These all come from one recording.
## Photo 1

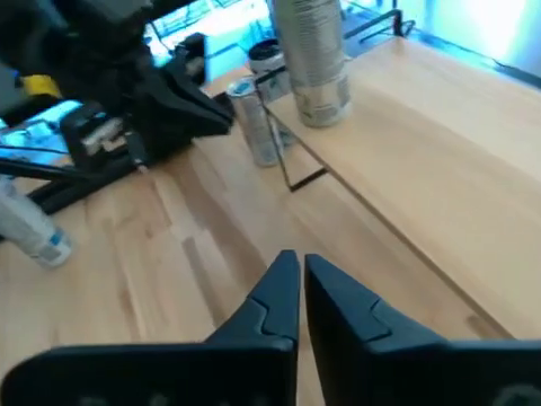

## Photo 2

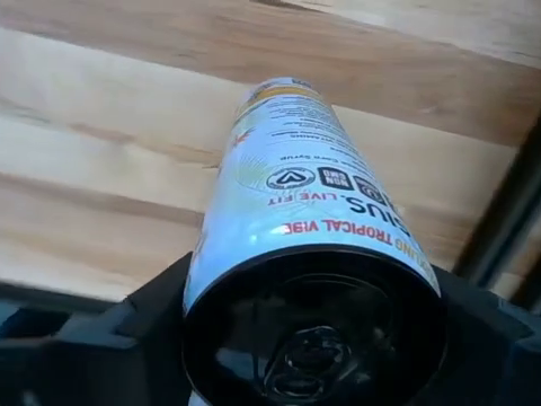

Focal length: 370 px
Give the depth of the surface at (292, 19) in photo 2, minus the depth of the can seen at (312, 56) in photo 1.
-13.0cm

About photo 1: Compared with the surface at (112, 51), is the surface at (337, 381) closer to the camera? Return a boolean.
true

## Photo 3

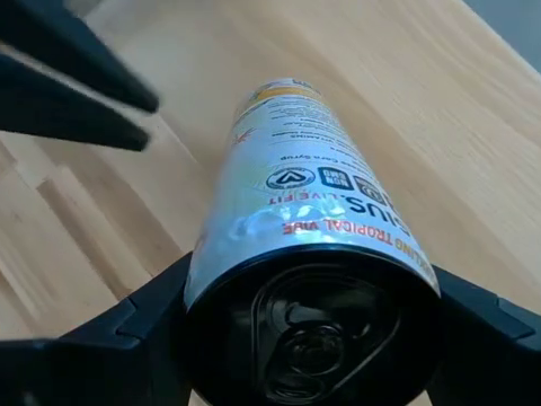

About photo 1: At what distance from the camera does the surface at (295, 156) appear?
58.6cm

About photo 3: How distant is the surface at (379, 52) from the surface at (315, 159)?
17.8cm

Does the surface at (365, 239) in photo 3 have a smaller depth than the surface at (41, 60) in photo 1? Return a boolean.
true

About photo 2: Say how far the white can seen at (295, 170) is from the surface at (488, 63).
17.5cm

